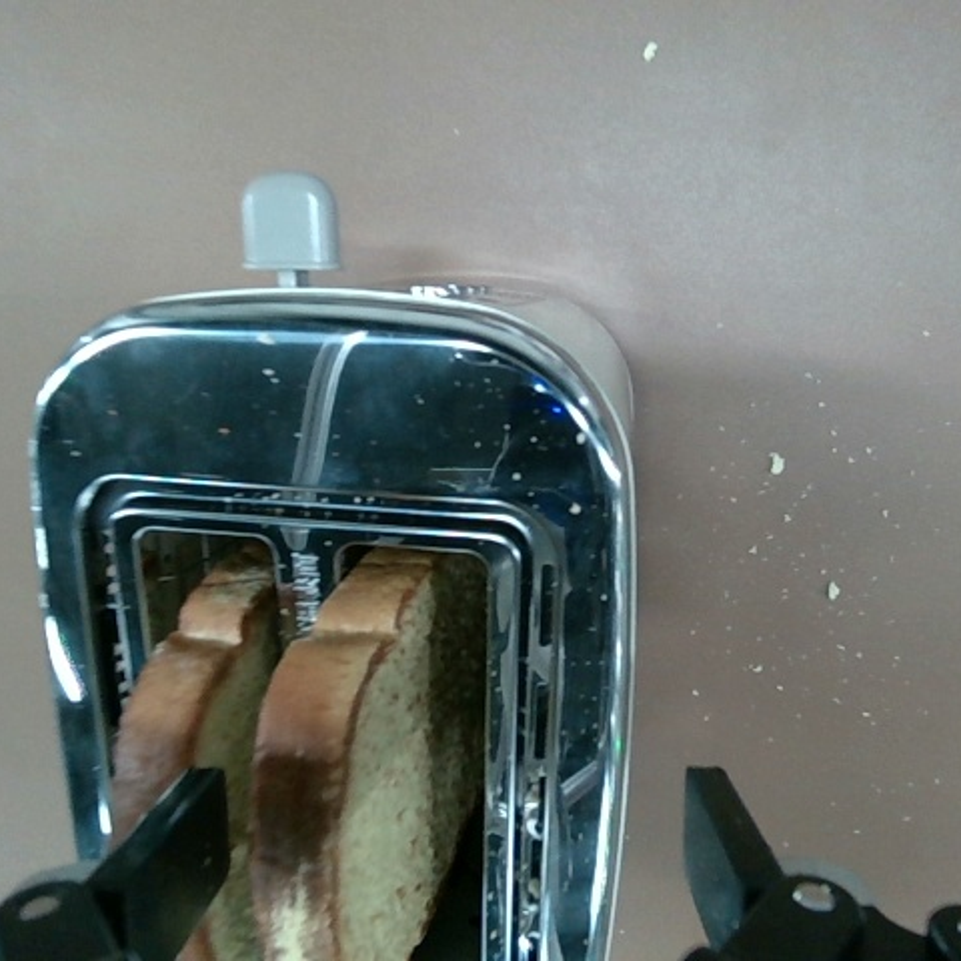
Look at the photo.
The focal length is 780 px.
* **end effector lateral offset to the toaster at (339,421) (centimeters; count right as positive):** -2.7
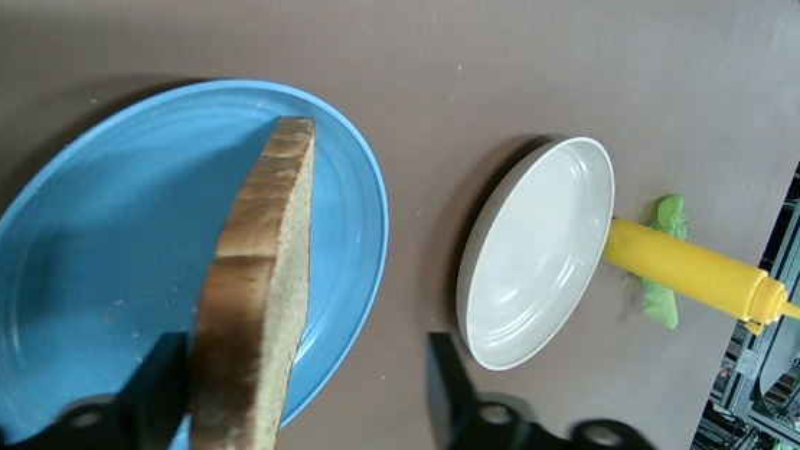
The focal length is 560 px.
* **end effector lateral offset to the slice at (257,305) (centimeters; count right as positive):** -1.1
